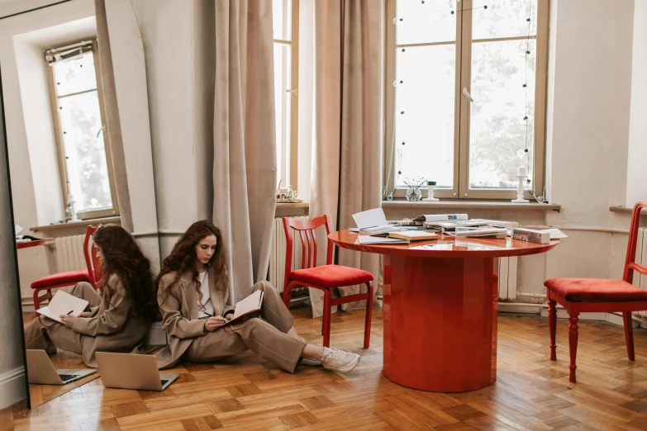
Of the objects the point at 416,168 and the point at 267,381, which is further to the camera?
the point at 416,168

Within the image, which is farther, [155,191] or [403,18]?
[403,18]

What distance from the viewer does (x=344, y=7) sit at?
12.7ft

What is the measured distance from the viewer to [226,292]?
2.90m

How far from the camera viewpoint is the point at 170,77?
2.99m

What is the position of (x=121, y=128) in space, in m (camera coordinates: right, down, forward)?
(-0.97, -0.42, 2.70)

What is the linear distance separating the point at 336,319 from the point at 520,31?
2378 mm

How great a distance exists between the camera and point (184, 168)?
3027 millimetres

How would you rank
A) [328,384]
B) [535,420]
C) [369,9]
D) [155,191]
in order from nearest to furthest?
[535,420] → [328,384] → [155,191] → [369,9]

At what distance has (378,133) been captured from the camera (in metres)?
3.91

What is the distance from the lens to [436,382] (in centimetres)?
242

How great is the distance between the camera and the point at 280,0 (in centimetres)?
407

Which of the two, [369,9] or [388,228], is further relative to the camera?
[369,9]

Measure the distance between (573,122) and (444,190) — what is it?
97 centimetres

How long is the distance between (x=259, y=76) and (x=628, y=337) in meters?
2.53

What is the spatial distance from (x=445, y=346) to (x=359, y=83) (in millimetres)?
2115

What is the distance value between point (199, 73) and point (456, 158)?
197 cm

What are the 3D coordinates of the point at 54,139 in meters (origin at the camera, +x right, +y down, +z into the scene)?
(-1.09, -0.30, 2.26)

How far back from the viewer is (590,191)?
12.1ft

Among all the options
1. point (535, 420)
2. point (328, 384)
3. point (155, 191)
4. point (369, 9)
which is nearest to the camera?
point (535, 420)

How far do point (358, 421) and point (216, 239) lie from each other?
1.17m

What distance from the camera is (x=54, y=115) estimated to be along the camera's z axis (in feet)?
7.44

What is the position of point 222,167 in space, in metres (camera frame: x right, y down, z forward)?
(-0.56, -0.27, 3.14)
